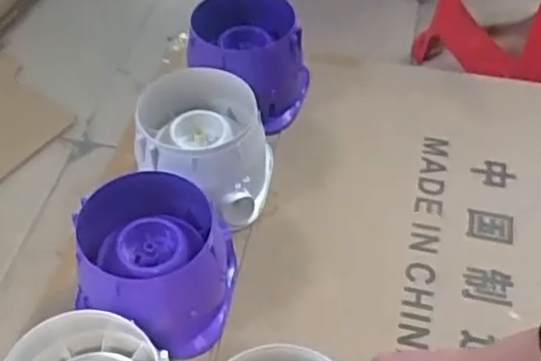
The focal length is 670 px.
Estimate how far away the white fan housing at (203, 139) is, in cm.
65.4
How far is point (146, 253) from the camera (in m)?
0.529
